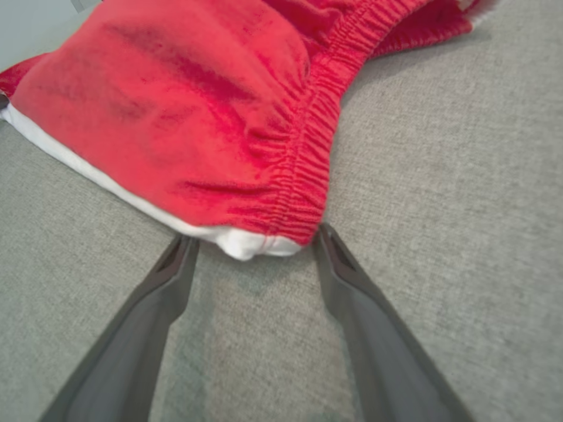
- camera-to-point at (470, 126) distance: 12.2 cm
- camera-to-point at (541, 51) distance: 13.5 cm
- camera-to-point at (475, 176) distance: 11.0 cm
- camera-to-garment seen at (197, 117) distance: 11.5 cm
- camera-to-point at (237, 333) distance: 9.7 cm
